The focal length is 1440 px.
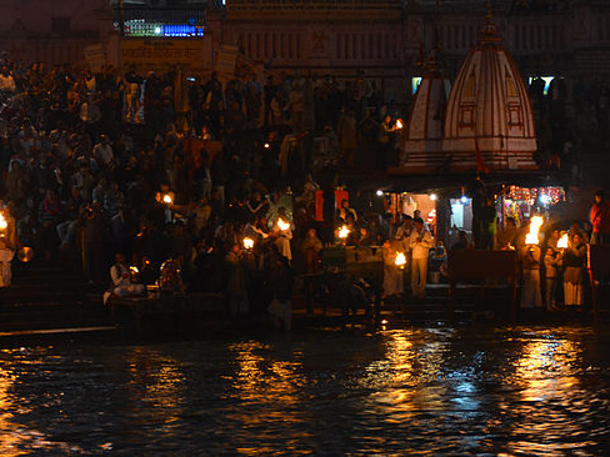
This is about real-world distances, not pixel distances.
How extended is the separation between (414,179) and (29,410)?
47.6 feet

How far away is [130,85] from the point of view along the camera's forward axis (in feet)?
110

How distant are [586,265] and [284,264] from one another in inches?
226

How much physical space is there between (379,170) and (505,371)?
1409cm

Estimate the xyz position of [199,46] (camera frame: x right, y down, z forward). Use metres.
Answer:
(-2.85, -4.91, 38.75)

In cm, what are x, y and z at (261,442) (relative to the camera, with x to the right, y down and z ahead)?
(-39, 194, 1298)

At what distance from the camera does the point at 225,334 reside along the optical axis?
920 inches

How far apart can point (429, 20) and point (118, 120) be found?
13585 mm

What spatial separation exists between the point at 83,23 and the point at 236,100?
12.5 metres

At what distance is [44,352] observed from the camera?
20684mm

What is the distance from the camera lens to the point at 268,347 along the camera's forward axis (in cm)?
2114

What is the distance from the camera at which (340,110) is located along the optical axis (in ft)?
115

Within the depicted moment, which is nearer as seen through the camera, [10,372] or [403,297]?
[10,372]

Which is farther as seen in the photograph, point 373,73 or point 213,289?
point 373,73

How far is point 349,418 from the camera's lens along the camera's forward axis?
1429 cm

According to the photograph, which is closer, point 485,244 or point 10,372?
point 10,372

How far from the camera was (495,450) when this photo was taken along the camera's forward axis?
12517 mm

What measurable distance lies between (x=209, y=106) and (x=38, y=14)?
547 inches

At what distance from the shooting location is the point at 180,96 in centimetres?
3353

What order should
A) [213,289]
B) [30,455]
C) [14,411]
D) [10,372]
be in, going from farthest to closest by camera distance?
1. [213,289]
2. [10,372]
3. [14,411]
4. [30,455]

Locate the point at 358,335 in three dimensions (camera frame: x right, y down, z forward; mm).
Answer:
(852, 1715, 23048)

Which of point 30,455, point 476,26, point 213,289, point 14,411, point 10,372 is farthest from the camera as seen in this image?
point 476,26

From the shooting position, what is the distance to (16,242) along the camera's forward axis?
25589 millimetres
